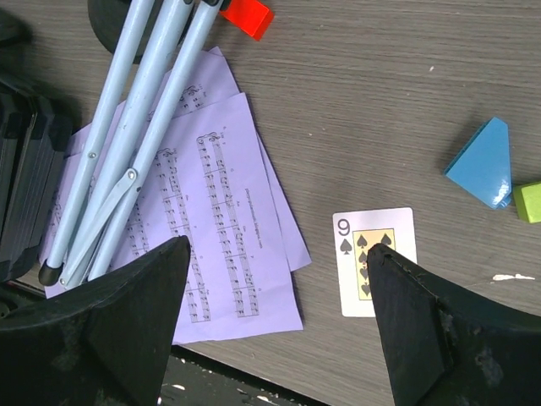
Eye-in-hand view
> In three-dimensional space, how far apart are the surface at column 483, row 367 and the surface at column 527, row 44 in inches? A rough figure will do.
11 inches
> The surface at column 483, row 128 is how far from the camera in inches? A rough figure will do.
9 inches
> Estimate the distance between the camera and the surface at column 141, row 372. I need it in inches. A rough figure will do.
4 inches
